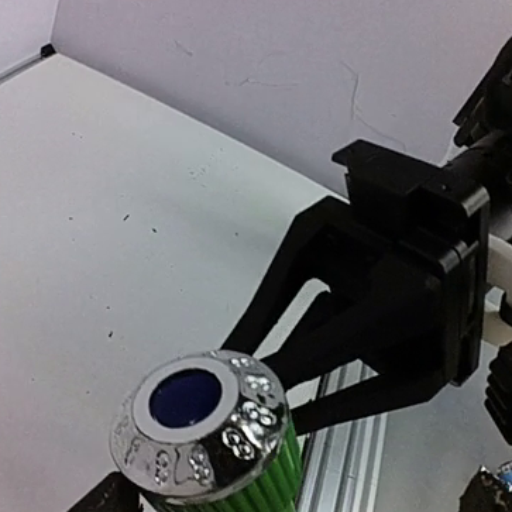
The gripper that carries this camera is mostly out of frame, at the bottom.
the chrome cap seen at 202,430 alignment move from the gripper axis (cm; use signs: + is right and up): (-2.0, 1.8)
